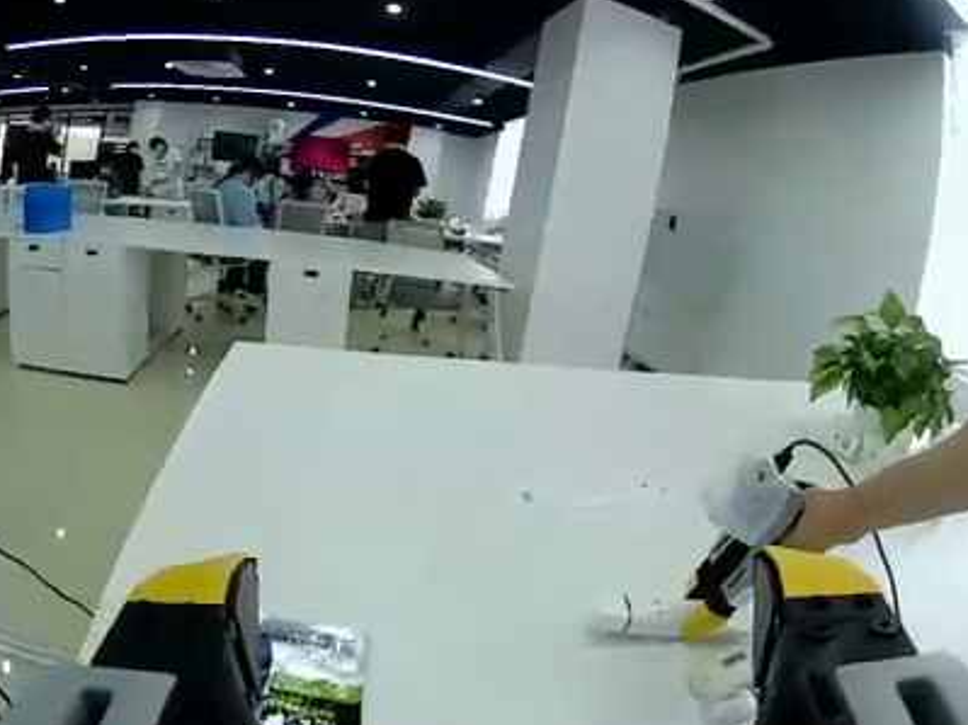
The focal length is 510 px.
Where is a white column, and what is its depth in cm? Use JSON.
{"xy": [598, 129], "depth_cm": 272.4}
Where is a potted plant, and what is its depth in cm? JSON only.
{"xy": [889, 364], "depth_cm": 84.5}
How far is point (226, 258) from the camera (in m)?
2.17
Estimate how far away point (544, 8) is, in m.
3.20
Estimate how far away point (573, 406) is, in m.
1.03
